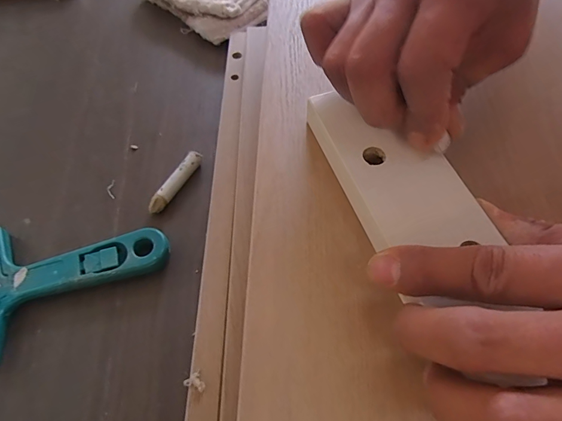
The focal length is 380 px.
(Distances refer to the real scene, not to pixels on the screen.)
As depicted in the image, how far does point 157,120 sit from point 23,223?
0.462 feet

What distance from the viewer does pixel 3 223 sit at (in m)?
0.30

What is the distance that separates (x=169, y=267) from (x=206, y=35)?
0.844 ft

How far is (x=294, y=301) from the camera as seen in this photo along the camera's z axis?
0.581 feet

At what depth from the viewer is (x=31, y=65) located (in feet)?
1.29

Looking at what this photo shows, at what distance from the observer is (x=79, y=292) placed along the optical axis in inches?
10.68

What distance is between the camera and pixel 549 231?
165 mm

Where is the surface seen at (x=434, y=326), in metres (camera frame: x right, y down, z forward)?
(0.051, 0.039, 0.128)

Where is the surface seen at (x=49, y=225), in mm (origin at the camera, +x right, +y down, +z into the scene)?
(-184, 12, 304)

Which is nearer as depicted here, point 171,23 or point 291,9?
point 291,9

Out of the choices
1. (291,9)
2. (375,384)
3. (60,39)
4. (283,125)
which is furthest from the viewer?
(60,39)

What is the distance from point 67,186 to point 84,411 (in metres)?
0.18

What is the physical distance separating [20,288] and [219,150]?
17.3 centimetres

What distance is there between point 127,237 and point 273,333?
161 millimetres

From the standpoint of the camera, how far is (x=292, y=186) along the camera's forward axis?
21.0cm

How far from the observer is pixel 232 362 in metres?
0.21

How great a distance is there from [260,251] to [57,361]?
0.17 m

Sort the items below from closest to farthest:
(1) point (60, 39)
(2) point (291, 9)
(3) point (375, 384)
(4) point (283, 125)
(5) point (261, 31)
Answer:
1. (3) point (375, 384)
2. (4) point (283, 125)
3. (2) point (291, 9)
4. (5) point (261, 31)
5. (1) point (60, 39)

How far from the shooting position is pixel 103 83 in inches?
14.91

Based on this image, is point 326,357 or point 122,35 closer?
point 326,357

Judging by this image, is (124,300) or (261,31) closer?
(124,300)

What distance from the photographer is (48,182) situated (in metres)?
0.33

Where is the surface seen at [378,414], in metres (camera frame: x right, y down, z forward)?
(0.039, 0.082, 0.153)
